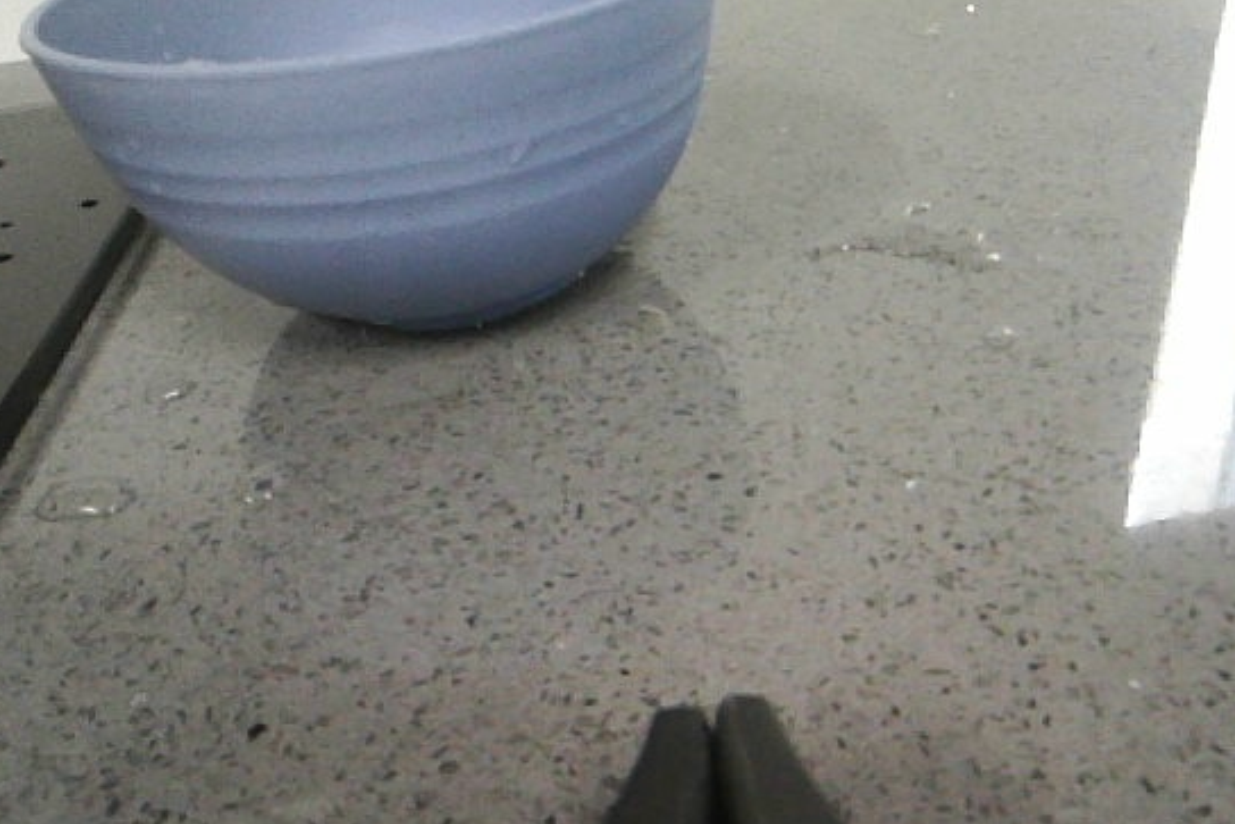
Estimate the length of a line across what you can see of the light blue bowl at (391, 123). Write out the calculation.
Actual span ≈ 12.0 cm
Opposite edges: (89, 146), (684, 146)
Span in the image = 684 − 89 = 595 px
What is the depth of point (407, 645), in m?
0.182
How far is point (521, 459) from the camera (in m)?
0.221
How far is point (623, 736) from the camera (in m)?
0.163
